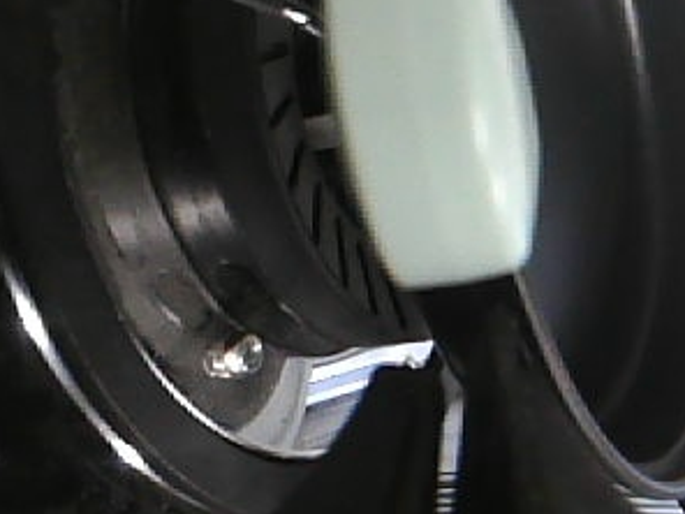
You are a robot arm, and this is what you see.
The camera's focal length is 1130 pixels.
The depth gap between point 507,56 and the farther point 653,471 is 0.136 m.
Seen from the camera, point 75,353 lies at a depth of 0.198 m.
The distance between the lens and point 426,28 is 0.082 m.
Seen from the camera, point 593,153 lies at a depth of 0.278 m.
